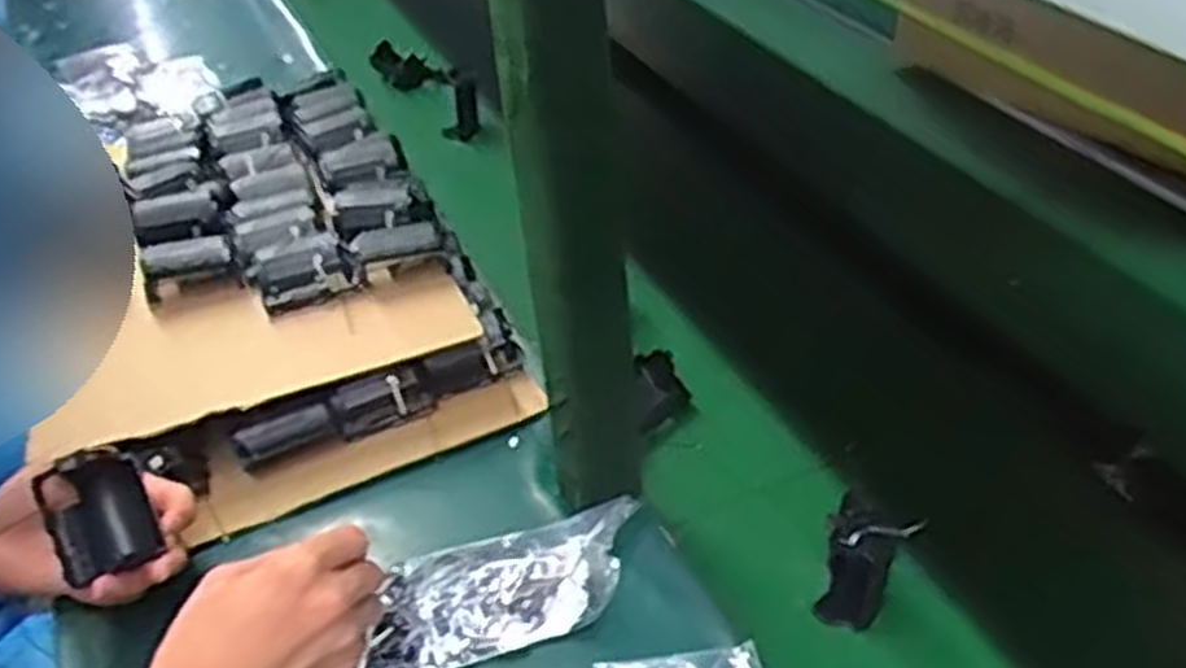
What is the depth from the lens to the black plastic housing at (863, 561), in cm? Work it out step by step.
Edge pixels: (871, 504), (831, 627)
Actual size across the line of sight: about 7.8 cm
Size in pixels = sqrt((871 - 831)^2 + (627 - 504)^2) = 129 px
Focal length: about 1040 px
Distance = focal length * actual size / size in pixels = 1040 * 7.8 / 129 = 62.9 cm
